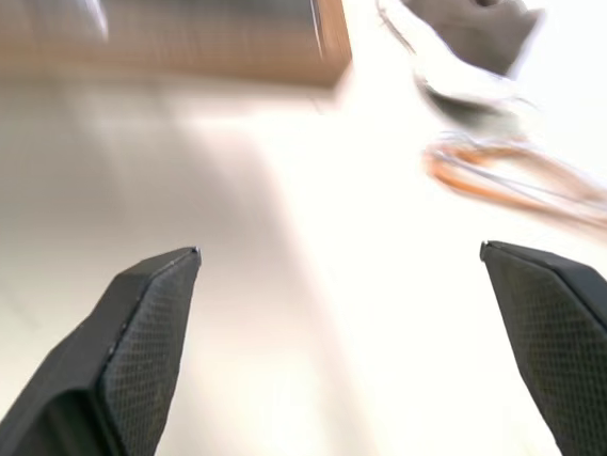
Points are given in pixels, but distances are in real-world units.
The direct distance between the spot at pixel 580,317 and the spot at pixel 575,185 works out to 16.0 inches.
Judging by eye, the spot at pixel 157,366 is 2.9 inches from the camera.
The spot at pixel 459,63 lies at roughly 16.2 inches from the camera.
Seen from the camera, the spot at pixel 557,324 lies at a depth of 2.9 inches.
